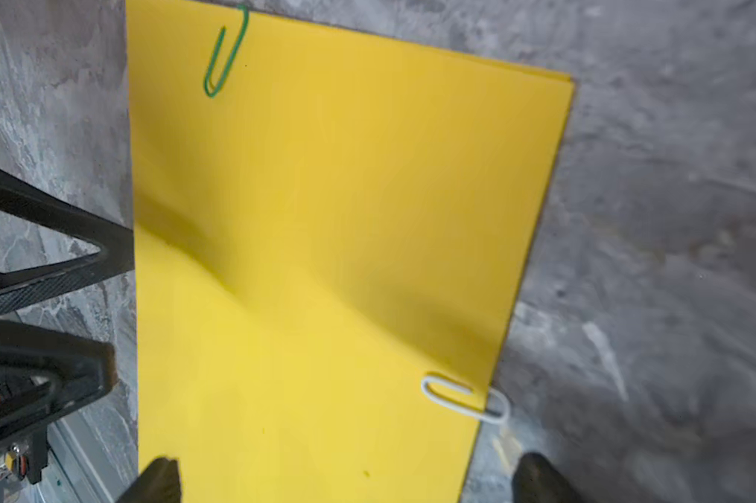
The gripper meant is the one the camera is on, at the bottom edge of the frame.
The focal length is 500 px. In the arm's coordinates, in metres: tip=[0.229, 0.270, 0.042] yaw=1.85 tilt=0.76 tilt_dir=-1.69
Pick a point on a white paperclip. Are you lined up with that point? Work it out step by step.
White paperclip: at (464, 397)
Where the gripper would land if lowered vertically: (440, 412)
Gap right in the picture ≈ 0.006 m
Gap up in the picture ≈ 0.006 m
Picture right, in the arm's axes = (cos(yaw), sin(yaw)) = (cos(1.85), sin(1.85)) = (-0.276, 0.961)
Picture up, in the arm's axes = (-sin(yaw), cos(yaw)) = (-0.961, -0.276)
Move = gap right * picture right + gap up * picture up = 0.006 * (-0.276, 0.961) + 0.006 * (-0.961, -0.276) = (-0.007, 0.004) m
Goal = tip + move = (0.229, 0.270) + (-0.007, 0.004) = (0.222, 0.274) m
Distance to move = sqrt((-0.007)^2 + 0.004^2) = 0.008 m
Lined up (within 0.02 m)? 0.008 < 0.02, so yes
